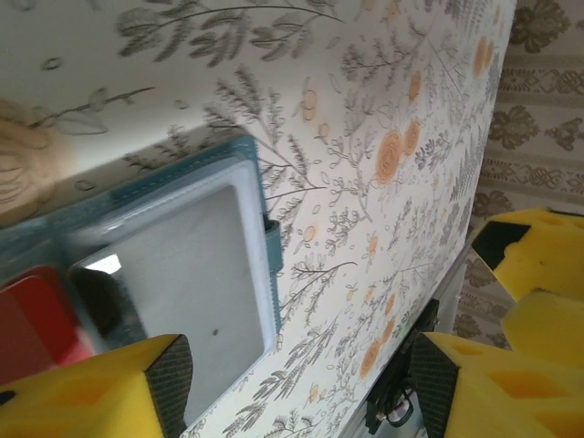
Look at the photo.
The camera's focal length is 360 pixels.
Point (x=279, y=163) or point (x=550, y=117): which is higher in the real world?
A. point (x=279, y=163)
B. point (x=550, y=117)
B

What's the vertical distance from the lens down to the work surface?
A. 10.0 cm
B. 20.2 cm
A

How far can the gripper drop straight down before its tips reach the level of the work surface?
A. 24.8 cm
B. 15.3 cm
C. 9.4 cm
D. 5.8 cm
D

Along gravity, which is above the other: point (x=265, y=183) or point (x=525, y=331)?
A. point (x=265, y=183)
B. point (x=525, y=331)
B

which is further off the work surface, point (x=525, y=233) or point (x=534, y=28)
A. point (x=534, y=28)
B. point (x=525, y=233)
B

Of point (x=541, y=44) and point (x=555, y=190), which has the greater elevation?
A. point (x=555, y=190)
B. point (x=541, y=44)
A

